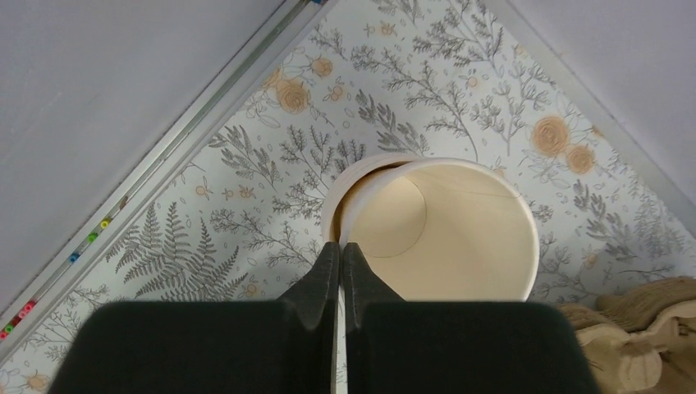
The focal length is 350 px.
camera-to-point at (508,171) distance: 351 millimetres
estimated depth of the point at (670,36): 332 millimetres
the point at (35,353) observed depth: 337 millimetres
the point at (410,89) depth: 335 millimetres
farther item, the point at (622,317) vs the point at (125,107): The point at (622,317)
